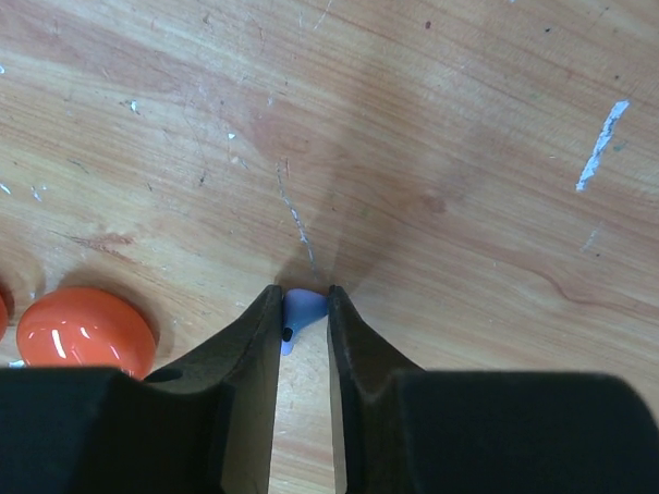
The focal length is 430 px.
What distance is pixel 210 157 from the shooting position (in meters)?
0.128

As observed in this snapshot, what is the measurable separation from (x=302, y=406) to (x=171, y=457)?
139 millimetres

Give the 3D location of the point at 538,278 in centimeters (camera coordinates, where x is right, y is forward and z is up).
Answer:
(6.9, 14.1, -1.0)

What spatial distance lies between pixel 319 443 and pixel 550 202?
5.62 inches

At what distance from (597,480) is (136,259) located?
149 millimetres

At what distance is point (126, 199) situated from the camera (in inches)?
5.43

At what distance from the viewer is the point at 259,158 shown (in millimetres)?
127

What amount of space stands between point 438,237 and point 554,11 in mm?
67

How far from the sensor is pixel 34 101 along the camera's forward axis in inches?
4.85

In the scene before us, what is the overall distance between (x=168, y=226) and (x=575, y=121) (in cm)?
12.7

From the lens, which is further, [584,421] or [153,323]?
[153,323]

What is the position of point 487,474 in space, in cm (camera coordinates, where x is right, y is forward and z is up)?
(1.1, 3.0, -1.6)

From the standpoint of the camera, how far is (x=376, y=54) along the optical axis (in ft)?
0.361

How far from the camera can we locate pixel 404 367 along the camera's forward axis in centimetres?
8.2

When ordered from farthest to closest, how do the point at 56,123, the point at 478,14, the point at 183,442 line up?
the point at 56,123 → the point at 478,14 → the point at 183,442

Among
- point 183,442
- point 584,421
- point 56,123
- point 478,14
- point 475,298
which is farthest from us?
point 475,298

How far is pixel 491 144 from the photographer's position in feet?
0.392

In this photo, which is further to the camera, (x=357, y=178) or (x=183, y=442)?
(x=357, y=178)

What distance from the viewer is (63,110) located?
12.4 centimetres

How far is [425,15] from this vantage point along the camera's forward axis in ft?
0.343

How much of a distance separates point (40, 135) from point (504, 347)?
17.3cm

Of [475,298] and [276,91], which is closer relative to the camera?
[276,91]

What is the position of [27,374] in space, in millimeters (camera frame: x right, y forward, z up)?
(-25, 34, -10)
